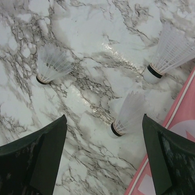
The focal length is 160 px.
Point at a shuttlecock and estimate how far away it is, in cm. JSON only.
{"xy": [127, 114], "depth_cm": 26.2}
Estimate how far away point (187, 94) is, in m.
0.204
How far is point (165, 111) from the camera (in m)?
0.244
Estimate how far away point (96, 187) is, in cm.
29.5
